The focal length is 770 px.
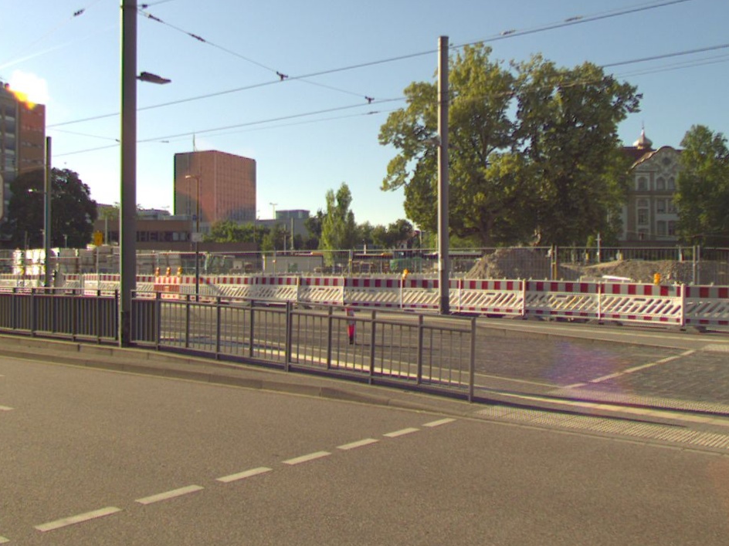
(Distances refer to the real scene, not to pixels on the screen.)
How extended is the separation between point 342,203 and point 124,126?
4731 cm

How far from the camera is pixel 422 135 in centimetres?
7202

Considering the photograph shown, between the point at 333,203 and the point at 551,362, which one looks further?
the point at 333,203

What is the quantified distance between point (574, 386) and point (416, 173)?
58.8m

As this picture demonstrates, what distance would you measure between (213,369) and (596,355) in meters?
8.28

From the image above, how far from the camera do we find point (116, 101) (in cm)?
1262

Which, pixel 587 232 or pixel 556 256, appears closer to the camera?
pixel 587 232

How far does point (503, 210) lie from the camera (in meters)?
66.5

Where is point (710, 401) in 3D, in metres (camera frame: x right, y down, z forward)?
(4.42, 1.59, 10.35)

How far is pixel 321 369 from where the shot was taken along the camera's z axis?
11625 millimetres

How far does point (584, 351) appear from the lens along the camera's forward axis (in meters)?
16.8

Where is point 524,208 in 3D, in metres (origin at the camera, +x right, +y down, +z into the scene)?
(13.68, -5.45, 67.53)

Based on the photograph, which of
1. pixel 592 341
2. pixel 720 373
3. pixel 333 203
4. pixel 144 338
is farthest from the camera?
pixel 333 203

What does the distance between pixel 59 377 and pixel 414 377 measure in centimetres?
568

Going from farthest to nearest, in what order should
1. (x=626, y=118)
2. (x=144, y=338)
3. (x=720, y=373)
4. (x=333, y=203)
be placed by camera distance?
(x=626, y=118) → (x=333, y=203) → (x=720, y=373) → (x=144, y=338)

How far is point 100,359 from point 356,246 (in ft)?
155

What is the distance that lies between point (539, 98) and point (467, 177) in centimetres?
1004

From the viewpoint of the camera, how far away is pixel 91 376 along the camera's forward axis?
12.2 metres

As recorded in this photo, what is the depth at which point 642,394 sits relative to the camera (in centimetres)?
1085

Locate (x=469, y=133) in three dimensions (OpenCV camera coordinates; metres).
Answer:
(8.96, -11.76, 67.14)

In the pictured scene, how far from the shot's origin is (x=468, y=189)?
64.6 meters

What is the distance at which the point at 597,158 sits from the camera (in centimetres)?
6392
